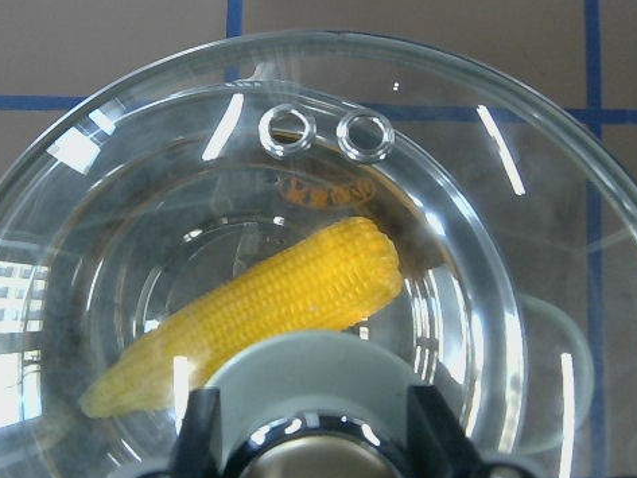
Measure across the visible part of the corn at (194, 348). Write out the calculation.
Actual size ≈ 15.0 cm
Edges: (81, 405), (393, 249)
Size in pixels = √((393 − 81)² + (405 − 249)²) = 349 px
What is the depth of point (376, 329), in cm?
29.2
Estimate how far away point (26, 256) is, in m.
0.211
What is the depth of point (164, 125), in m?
0.225
